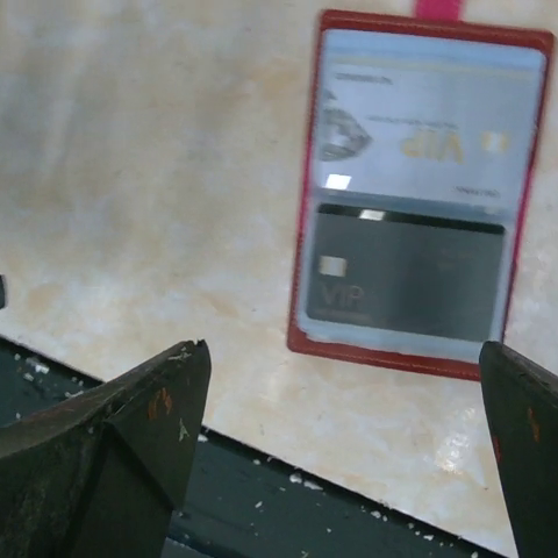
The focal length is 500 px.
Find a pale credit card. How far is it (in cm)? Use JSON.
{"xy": [423, 121], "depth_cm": 22.9}
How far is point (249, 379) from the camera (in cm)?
25.9
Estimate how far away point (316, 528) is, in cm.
26.6
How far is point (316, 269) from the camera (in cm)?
24.5
